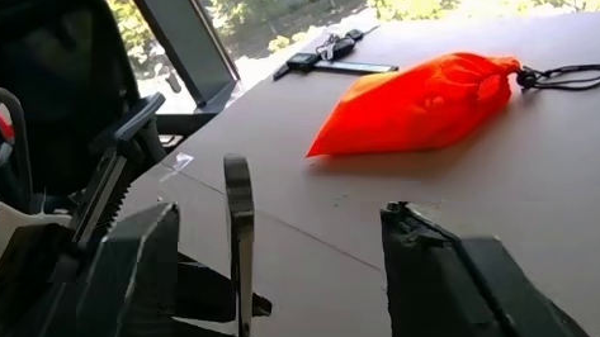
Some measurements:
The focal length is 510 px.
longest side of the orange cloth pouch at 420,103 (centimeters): 18.8
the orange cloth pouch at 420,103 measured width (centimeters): 7.7
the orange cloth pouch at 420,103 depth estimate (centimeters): 45.7
